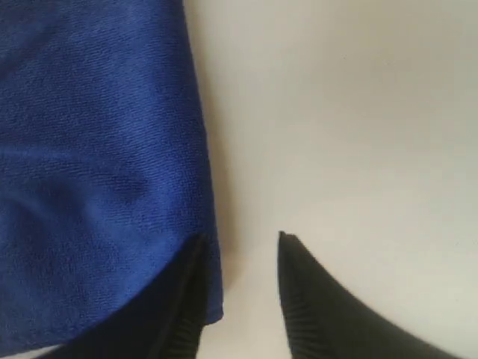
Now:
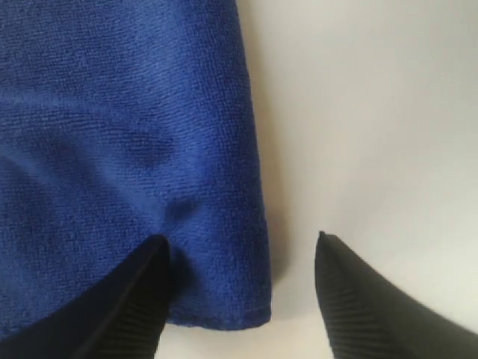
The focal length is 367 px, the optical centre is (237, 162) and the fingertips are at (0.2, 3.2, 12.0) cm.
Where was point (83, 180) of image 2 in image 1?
[76, 215]
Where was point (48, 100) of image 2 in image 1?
[49, 153]
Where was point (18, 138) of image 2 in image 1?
[26, 185]
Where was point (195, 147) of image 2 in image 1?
[164, 186]
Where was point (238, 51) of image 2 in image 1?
[198, 114]
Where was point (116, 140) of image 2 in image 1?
[103, 182]
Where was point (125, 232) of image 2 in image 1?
[109, 255]
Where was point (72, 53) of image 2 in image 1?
[68, 115]
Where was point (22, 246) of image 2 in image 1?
[29, 269]
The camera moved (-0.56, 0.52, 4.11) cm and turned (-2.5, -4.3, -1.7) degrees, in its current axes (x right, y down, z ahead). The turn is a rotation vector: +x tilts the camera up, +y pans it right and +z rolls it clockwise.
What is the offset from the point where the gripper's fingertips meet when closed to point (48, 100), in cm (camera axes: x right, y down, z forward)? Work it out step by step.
Same point in image 1: (49, 153)
Lens distortion: small
Corrected for the turn = (49, 153) rotated by (2.5, 4.3, 1.7) degrees = (83, 133)
Disparity in x = 83 - 48 = 35 px
Pixels from centre = 83 - 237 = -154 px
Depth = (focal length × move right - pixels from centre × move ahead) / disparity = (367 × (-0.56) - (-154) × 4.11) / 35 = (-205.52 - (-632.94)) / 35 = 427.42 / 35 = 12.2 cm
Right of the camera = (x - centre x) × depth / focal length = (48 - 237) × 12.2 / 367 = -6.3 cm
Down from the camera = (y - centre y) × depth / focal length = (100 - 162) × 12.2 / 367 = -2.1 cm
From the fingertips = (right, down, depth) - fingertips = (-6.3, -2.1, 12.2) - (0.2, 3.2, 12.0) = (-6.5, -5.3, 0.2) cm
Between the fingers? no
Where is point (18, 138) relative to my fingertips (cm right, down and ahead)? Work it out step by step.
Same point in image 1: (26, 185)
Lens distortion: small
Corrected for the turn = (26, 185) rotated by (2.5, 4.3, 1.7) degrees = (61, 163)
Disparity in x = 61 - 18 = 43 px
Pixels from centre = 61 - 237 = -176 px
Depth = (focal length × move right - pixels from centre × move ahead) / disparity = (367 × (-0.56) - (-176) × 4.11) / 43 = (-205.52 - (-723.36)) / 43 = 517.84 / 43 = 12.0 cm
Right of the camera = (x - centre x) × depth / focal length = (18 - 237) × 12.0 / 367 = -7.2 cm
Down from the camera = (y - centre y) × depth / focal length = (138 - 162) × 12.0 / 367 = -0.8 cm
From the fingertips = (right, down, depth) - fingertips = (-7.2, -0.8, 12.0) - (0.2, 3.2, 12.0) = (-7.4, -4.0, 0.0) cm
Between the fingers? no
